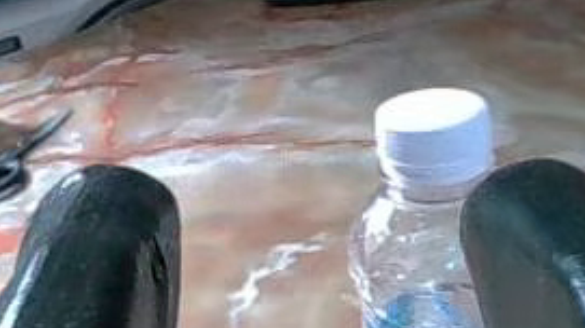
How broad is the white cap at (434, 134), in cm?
2.9 cm.

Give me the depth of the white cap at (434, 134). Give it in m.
0.216 m.

